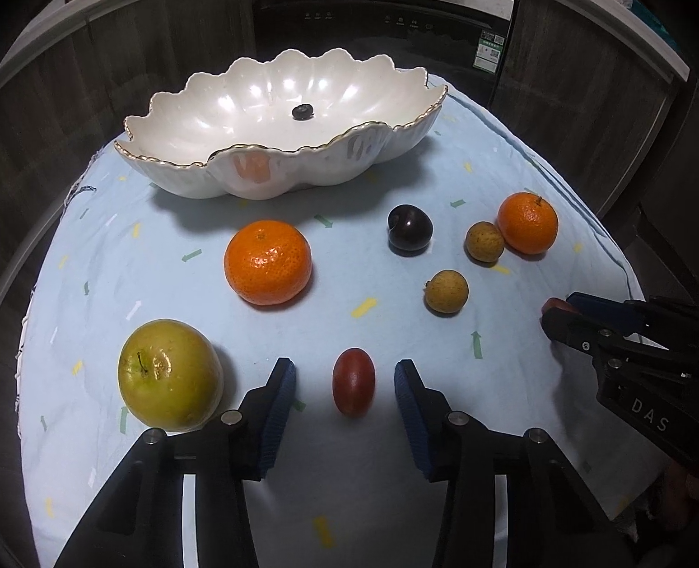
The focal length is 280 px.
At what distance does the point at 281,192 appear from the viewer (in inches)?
6.18

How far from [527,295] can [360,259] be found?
0.109m

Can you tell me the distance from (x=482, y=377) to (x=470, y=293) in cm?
5.0

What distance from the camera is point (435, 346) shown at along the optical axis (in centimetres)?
13.2

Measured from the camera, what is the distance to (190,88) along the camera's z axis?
218 millimetres

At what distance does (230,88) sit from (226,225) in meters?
0.217

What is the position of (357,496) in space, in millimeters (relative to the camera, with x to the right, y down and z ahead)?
(4, 89, 92)

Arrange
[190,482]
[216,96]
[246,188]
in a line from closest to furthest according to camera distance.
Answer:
[190,482]
[246,188]
[216,96]

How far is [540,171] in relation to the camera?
228 mm

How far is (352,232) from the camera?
0.562 ft

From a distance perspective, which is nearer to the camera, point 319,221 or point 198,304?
point 198,304

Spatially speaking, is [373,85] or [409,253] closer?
[409,253]

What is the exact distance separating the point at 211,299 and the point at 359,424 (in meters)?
0.103

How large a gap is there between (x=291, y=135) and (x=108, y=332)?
0.735 ft

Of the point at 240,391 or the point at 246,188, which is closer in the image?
the point at 240,391

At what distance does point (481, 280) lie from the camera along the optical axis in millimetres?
154

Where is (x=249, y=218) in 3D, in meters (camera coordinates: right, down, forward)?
(-0.068, -0.045, 0.177)

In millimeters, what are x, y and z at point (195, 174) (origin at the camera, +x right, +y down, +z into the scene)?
(-81, -59, 123)

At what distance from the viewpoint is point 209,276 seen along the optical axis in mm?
151

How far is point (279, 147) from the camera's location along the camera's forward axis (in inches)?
8.59

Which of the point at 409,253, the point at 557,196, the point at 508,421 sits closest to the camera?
the point at 508,421

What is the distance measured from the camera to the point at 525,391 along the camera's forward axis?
11.7 cm

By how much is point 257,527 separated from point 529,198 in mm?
241
